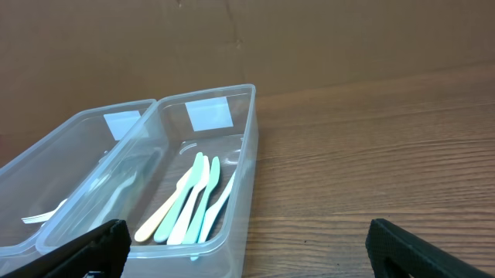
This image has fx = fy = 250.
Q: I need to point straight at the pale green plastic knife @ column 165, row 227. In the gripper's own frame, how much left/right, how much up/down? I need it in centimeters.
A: Left by 10.7 cm, down by 17.5 cm
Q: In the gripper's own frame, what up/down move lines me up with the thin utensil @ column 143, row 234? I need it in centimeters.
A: Down by 18.3 cm
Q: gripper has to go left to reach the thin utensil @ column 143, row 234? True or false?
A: True
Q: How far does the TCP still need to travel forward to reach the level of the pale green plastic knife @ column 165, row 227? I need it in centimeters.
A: 18.1 cm
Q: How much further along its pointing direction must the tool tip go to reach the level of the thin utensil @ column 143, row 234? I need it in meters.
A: 0.176 m
